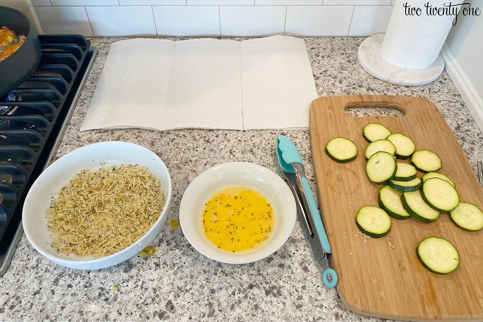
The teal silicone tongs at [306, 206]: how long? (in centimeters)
22.8 cm
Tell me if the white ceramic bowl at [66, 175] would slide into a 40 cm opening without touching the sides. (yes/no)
Yes
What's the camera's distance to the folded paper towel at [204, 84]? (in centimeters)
89.9 cm
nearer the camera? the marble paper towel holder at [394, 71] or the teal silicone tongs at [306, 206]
The teal silicone tongs
